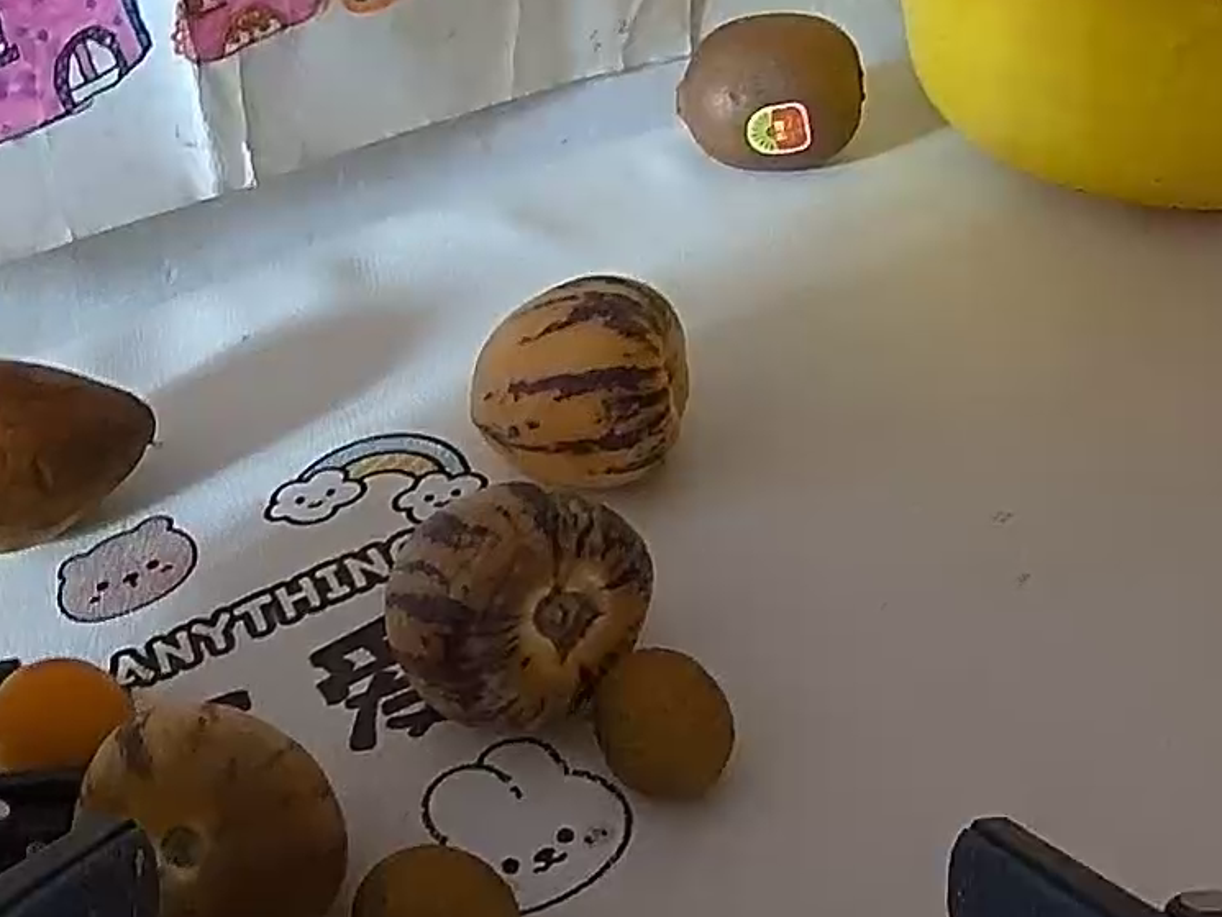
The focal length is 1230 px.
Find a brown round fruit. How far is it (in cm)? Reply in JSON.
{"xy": [515, 591], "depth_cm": 22.8}
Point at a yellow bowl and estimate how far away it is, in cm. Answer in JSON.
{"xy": [1108, 81], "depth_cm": 32.5}
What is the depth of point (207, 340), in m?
0.381
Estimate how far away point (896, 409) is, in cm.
31.6
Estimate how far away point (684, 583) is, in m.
0.280
